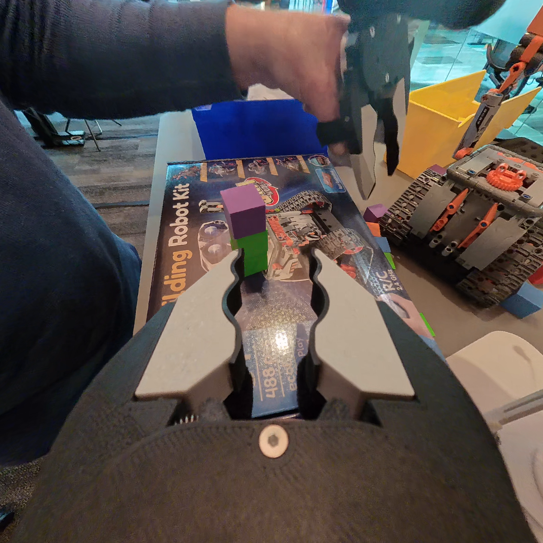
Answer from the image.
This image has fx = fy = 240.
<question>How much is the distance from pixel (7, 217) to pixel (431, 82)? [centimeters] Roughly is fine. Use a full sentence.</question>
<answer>Measured in 3D, the distance from pixel (7, 217) to pixel (431, 82) is 425 centimetres.</answer>
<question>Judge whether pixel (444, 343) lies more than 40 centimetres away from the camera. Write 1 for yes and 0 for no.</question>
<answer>0</answer>
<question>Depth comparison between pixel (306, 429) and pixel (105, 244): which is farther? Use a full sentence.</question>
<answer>Seen from the camera, of pixel (306, 429) and pixel (105, 244) the further one is pixel (105, 244).</answer>
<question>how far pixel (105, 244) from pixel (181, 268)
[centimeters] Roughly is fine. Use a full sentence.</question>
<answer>Pixel (181, 268) lies at a distance from pixel (105, 244) of about 22 centimetres.</answer>
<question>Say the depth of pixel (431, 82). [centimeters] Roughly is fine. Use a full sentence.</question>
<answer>Relative to the camera, pixel (431, 82) sits at a depth of 300 centimetres.</answer>
